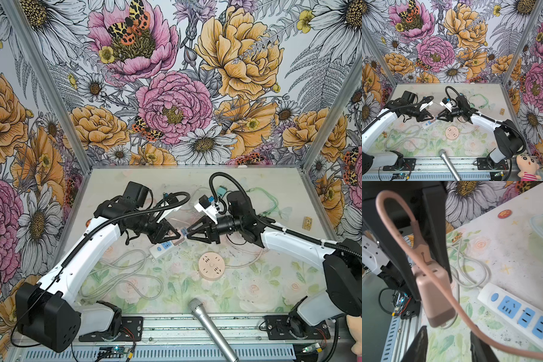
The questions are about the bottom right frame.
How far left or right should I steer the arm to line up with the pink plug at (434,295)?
Close to 1.0 cm left.

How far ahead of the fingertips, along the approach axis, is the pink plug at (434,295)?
Looks like 1.6 cm.

